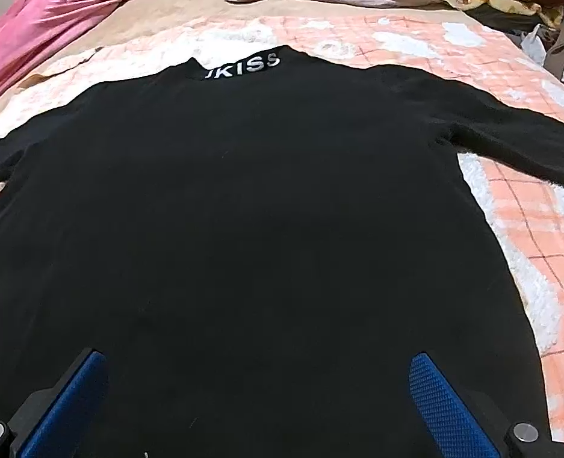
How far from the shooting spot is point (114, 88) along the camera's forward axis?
1.295 feet

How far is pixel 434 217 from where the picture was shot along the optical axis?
0.23m

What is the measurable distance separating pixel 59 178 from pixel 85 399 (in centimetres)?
26.2

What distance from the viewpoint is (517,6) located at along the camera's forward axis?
1187 mm

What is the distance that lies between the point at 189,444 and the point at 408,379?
11.2 centimetres

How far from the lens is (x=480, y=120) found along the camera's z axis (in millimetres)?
324

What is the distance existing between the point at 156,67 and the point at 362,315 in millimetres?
471

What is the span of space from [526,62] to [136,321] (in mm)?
677

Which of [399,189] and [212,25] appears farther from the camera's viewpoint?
[212,25]

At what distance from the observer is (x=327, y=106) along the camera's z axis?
331 millimetres

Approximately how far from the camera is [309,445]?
0.486 feet

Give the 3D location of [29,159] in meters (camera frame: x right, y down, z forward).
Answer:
(-0.248, -0.073, 0.299)

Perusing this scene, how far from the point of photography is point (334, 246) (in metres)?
0.22

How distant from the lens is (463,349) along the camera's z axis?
0.17 m

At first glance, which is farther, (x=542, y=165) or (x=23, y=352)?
(x=542, y=165)

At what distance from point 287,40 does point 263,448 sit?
0.54 meters

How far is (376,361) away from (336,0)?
0.85 m

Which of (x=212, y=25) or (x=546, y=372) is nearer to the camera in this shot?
(x=546, y=372)

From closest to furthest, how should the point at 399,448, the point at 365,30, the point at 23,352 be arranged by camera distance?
the point at 399,448, the point at 23,352, the point at 365,30

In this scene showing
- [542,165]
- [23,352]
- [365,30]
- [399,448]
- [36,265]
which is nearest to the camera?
[399,448]

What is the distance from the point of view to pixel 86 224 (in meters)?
0.25

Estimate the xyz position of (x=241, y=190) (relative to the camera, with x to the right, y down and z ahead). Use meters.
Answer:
(-0.029, -0.028, 0.262)

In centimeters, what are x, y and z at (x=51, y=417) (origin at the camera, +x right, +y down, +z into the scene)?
(-5.6, 4.5, 6.8)
